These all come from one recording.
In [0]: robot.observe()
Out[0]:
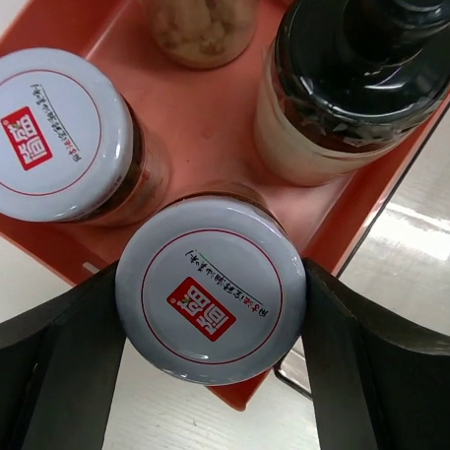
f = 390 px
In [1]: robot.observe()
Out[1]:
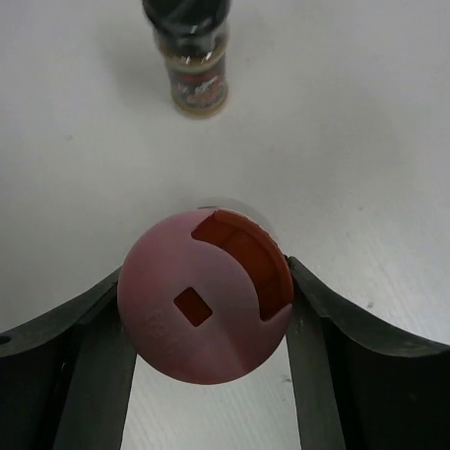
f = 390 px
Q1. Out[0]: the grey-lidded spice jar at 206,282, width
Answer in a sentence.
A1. Measured across, the grey-lidded spice jar at 206,282 comes to 0.058 m.

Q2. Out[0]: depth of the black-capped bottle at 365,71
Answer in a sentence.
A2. Along the camera's viewing axis, the black-capped bottle at 365,71 is 0.112 m out.

